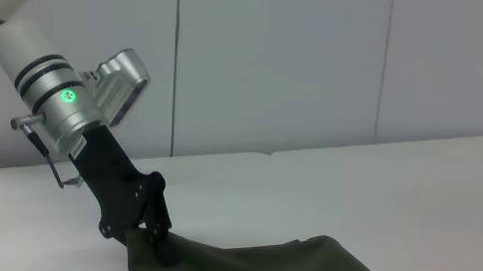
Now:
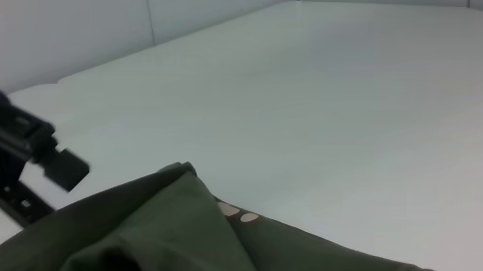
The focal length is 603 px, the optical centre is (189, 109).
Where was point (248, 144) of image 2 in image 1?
out of view
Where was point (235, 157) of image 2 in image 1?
out of view
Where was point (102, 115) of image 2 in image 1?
[311, 204]
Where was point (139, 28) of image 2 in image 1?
[363, 122]
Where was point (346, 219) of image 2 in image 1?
out of view
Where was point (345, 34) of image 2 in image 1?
out of view
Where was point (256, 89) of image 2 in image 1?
out of view
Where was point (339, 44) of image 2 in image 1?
out of view
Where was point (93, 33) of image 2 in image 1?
[317, 116]
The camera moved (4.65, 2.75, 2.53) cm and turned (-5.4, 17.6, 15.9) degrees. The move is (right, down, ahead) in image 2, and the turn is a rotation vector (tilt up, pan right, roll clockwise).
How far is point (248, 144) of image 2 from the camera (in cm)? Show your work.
Same point in image 1: out of view, so can't triangulate
Depth ≈ 63.1 cm
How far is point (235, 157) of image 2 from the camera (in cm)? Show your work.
Same point in image 1: out of view, so can't triangulate
Depth ≈ 60.6 cm
